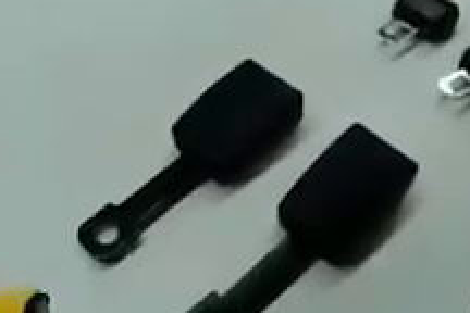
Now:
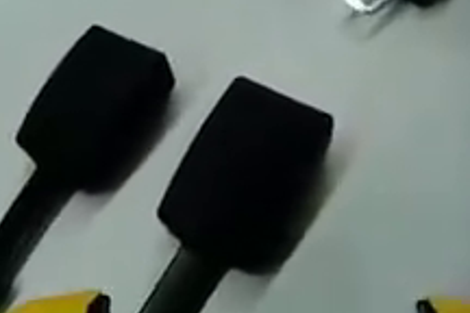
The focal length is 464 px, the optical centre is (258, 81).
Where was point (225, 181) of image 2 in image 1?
[335, 192]
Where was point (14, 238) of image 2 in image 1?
[149, 202]
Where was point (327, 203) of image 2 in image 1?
[403, 227]
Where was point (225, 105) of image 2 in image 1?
[343, 141]
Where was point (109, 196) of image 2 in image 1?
[235, 189]
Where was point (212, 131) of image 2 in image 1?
[331, 155]
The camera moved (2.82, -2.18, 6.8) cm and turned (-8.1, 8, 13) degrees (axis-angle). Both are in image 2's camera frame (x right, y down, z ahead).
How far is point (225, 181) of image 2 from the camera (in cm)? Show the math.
Match in image 1: (335, 192)
Lens distortion: small
With the camera's turn undone = (335, 192) rotated by (8.1, -8, -13) degrees = (284, 112)
Parallax in y = 112 - 181 = -69 px
Pixels from centre = 112 - 81 = 31 px
Depth = (focal length × move down - pixels from centre × move ahead) / parallax = (464 × (-2.18) - 31 × 6.8) / (-69) = (-1011.52 - 210.8) / (-69) = -1222.32 / (-69) = 17.7 cm
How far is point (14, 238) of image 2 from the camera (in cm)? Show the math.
Match in image 1: (149, 202)
Lens distortion: too large to triangulate
Depth by eye ≈ 18.2 cm
